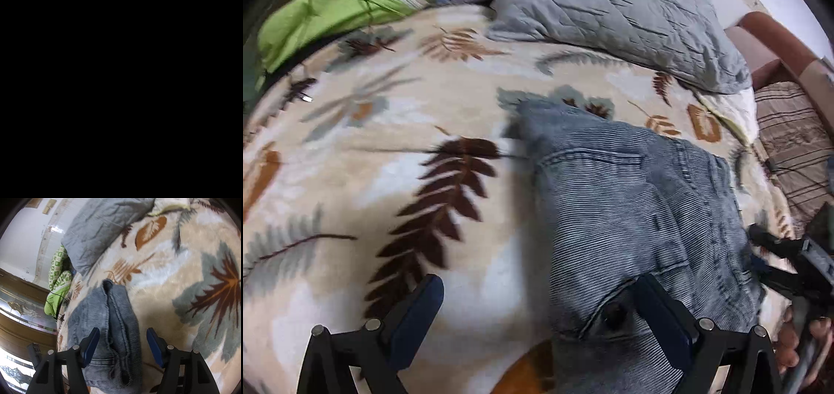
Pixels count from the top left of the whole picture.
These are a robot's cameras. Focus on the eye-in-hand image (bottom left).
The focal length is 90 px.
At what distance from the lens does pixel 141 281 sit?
152 mm

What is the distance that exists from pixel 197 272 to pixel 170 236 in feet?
0.407

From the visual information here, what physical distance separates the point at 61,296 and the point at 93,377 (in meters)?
0.636

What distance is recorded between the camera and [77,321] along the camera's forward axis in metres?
0.202

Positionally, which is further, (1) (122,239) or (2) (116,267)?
(1) (122,239)

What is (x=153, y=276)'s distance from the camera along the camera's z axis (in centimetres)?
14.4

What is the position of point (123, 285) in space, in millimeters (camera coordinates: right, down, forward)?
(2, -39, 182)

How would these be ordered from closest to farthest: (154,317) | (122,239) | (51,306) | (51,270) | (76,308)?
(154,317) → (76,308) → (122,239) → (51,270) → (51,306)

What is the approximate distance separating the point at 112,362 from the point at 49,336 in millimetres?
1179

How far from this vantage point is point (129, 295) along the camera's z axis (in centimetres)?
16.1

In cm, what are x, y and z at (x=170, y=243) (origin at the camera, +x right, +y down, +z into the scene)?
(10.0, -12.6, 14.1)

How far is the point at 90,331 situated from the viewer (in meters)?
0.151

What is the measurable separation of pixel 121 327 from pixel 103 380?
0.083 metres

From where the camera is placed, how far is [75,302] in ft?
1.473

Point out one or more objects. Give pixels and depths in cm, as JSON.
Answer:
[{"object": "jeans", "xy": [105, 318], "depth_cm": 14.1}]

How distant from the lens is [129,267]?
211 millimetres

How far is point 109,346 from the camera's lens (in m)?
0.119

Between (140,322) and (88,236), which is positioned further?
(88,236)
